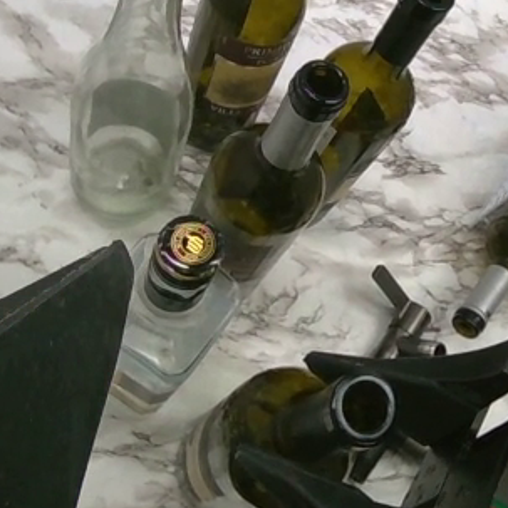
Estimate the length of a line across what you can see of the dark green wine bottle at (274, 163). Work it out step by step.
True size ≈ 6.6 cm
Edge pixels: (238, 132), (320, 203)
Size in pixels = √((320 - 238)² + (203 - 132)²) = 108 px
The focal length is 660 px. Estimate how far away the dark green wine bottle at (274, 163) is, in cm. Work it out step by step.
Depth = focal length × true size / size in pixels = 660 × 6.6 / 108 = 40.3 cm
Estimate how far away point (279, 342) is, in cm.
55.5
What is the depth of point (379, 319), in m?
0.598
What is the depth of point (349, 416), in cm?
25.8
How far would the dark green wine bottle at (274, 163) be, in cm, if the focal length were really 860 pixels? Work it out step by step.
Depth = focal length × true size / size in pixels = 860 × 6.6 / 108 = 52.6 cm
